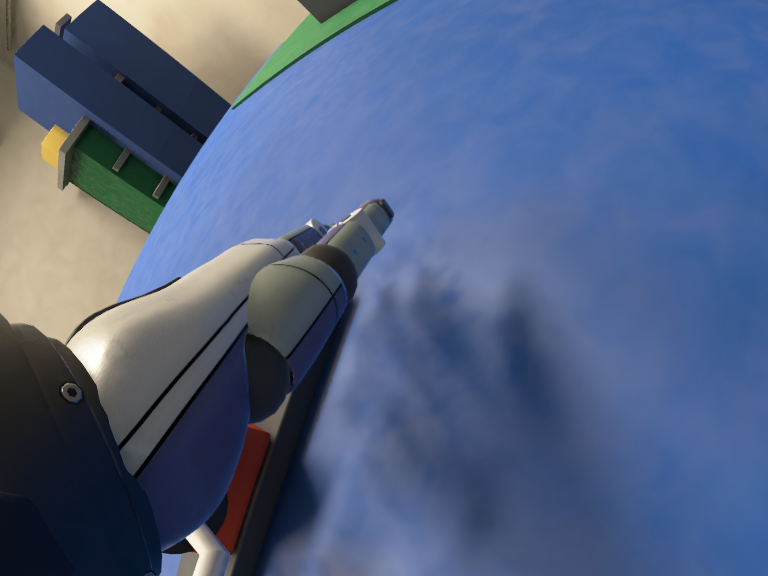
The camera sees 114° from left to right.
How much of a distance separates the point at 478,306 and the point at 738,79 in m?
0.219

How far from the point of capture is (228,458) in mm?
64

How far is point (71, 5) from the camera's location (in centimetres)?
176.9

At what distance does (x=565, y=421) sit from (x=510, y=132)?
188 millimetres

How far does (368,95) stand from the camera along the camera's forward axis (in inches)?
16.28

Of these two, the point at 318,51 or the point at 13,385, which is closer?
the point at 13,385

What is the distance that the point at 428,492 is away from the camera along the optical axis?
0.160m

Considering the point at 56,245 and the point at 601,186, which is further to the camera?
the point at 56,245

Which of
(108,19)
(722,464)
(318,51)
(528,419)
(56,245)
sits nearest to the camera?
(722,464)

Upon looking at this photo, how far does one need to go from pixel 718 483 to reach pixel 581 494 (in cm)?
5.5

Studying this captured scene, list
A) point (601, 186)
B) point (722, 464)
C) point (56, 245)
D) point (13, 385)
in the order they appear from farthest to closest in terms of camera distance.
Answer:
point (56, 245)
point (601, 186)
point (722, 464)
point (13, 385)

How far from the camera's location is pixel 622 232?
158 mm

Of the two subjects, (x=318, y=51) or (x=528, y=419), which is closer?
(x=528, y=419)

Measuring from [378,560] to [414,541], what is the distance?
0.023 m

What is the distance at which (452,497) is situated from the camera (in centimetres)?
15.2

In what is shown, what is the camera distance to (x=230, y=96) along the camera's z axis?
263.3cm

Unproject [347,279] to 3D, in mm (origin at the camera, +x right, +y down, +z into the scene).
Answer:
(-11, -3, 115)

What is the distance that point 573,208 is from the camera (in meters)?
0.181

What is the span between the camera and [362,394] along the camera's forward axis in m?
0.212

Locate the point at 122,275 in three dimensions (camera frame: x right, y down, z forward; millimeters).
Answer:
(-3174, -152, 3936)

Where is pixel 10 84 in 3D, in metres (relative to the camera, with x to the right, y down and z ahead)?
(-4.437, -2.417, 2.548)

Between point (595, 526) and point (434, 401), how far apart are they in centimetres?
9.7

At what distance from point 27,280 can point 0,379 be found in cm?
496.4
